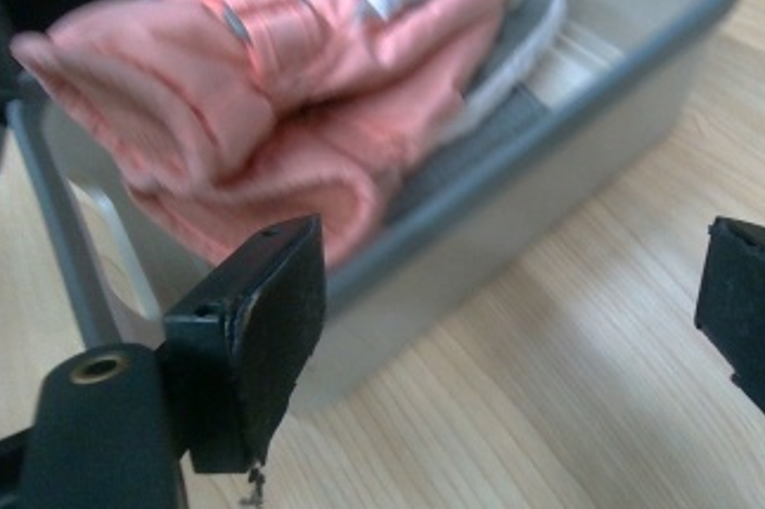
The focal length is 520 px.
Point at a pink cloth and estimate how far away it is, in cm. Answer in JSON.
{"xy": [264, 119], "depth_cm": 16.5}
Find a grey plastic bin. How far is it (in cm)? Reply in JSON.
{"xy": [607, 88], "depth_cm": 16.7}
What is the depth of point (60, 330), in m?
0.259
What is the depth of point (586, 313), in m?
0.219
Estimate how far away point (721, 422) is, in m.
0.190
